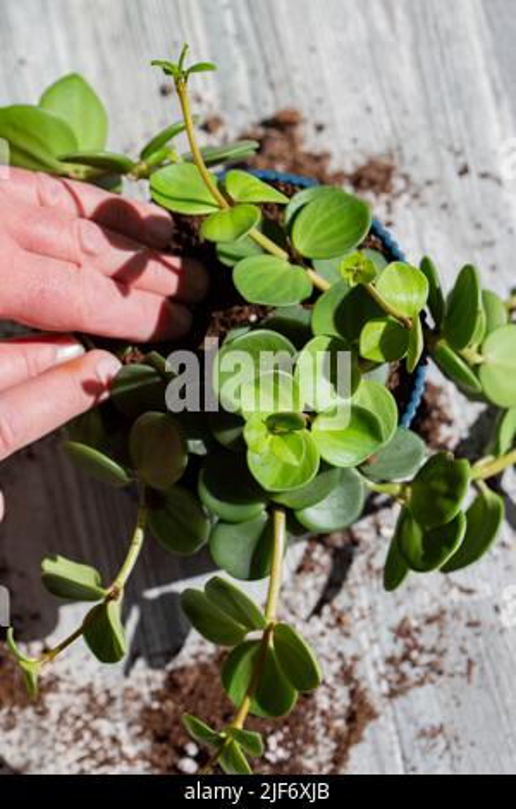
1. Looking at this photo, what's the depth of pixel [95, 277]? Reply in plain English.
In this image, the depth of pixel [95, 277] is roughly 26.8 in.
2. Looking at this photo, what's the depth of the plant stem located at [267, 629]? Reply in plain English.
In this image, the depth of the plant stem located at [267, 629] is roughly 25.3 in.
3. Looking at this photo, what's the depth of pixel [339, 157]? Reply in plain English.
In this image, the depth of pixel [339, 157] is roughly 31.3 in.
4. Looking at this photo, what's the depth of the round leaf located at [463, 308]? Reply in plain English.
In this image, the depth of the round leaf located at [463, 308] is roughly 25.1 in.
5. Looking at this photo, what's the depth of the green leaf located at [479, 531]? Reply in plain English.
In this image, the depth of the green leaf located at [479, 531] is roughly 26.7 in.
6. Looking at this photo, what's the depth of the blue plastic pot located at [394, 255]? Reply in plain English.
In this image, the depth of the blue plastic pot located at [394, 255] is roughly 27.0 in.
